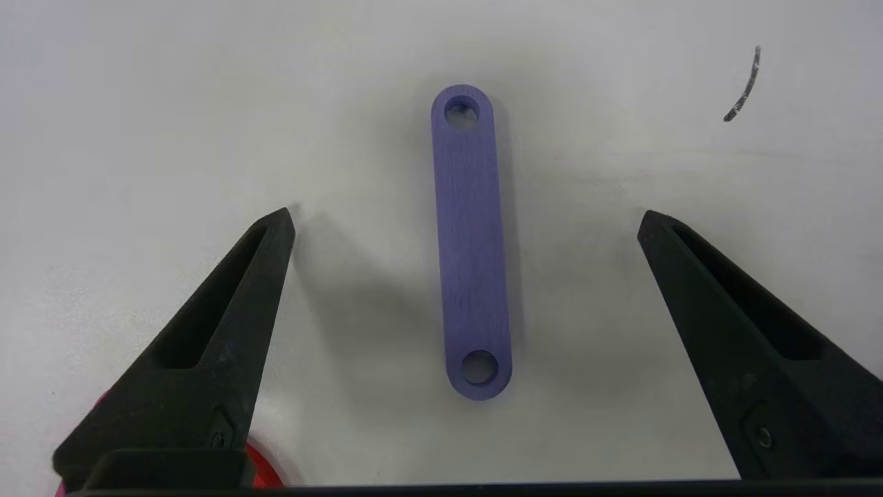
the purple strip major axis length: 9 centimetres
the purple strip aperture needed: 2 centimetres
range to the purple strip: 12 centimetres
